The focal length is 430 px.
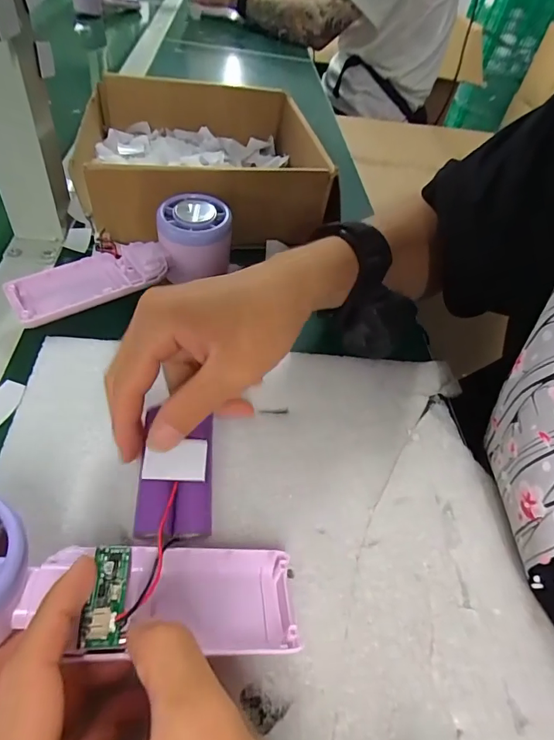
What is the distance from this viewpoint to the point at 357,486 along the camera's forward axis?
24.5 cm

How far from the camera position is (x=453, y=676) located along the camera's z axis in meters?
0.192

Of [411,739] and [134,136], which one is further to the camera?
[134,136]

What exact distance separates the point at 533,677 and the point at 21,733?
0.204 metres

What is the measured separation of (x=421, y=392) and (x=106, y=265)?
248mm

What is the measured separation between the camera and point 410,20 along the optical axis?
974 millimetres

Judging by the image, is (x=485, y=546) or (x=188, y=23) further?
(x=188, y=23)

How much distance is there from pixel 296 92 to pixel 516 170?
685 mm

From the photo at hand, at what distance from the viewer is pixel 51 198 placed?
0.337 meters

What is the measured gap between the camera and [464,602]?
0.214m

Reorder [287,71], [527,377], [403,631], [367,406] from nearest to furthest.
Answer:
[403,631]
[527,377]
[367,406]
[287,71]

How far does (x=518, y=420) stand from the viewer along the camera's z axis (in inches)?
8.87

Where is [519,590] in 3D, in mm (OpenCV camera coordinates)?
(121, 110, 221)

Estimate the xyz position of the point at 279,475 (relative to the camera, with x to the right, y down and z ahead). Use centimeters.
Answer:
(0.1, 5.9, 24.4)

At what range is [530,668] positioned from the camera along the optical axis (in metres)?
0.200

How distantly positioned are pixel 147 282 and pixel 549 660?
0.312 m

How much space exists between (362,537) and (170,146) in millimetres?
415

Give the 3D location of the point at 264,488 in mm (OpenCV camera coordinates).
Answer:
(-7, 65, 238)

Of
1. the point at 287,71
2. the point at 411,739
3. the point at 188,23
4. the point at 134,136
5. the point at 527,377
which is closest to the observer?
the point at 411,739

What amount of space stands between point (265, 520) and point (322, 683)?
73 millimetres

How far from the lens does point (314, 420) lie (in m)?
0.271

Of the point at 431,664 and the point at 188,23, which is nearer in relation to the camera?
the point at 431,664

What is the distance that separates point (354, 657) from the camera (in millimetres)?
193
